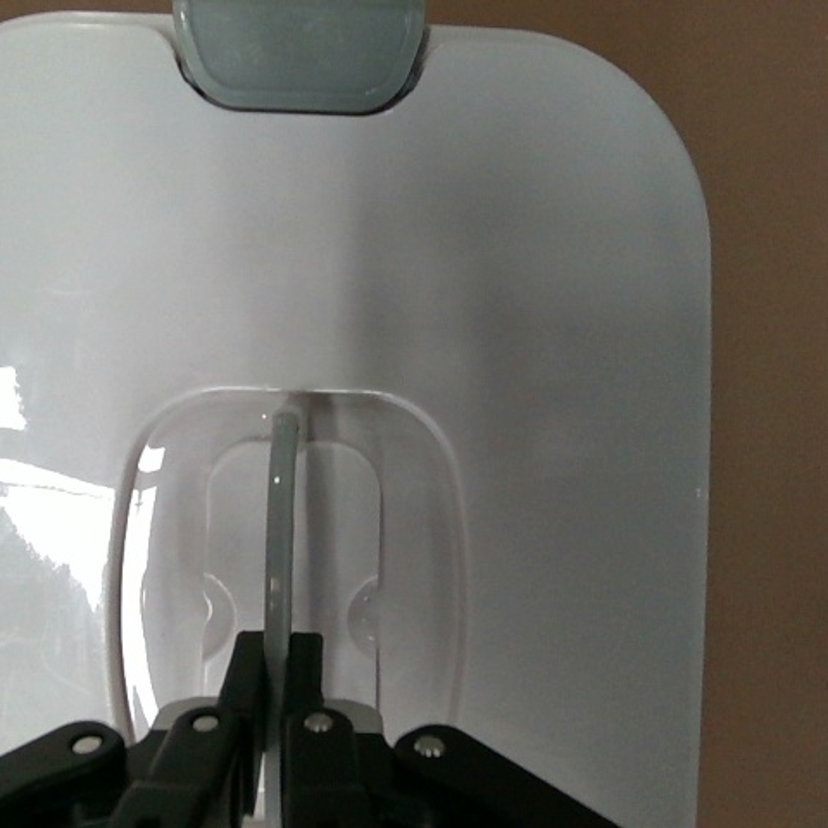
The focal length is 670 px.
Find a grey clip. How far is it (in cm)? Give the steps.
Position in the image: (269, 56)
Edge pixels: (181, 56), (418, 56)
Size in pixels = 418 - 181 = 237 px
Real size ≈ 6.4 cm
Depth = focal length × real size / size in pixels = 670 × 6.4 / 237 = 18.1 cm
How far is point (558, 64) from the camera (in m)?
0.18
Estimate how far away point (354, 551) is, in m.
0.18
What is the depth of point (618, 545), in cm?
18.6
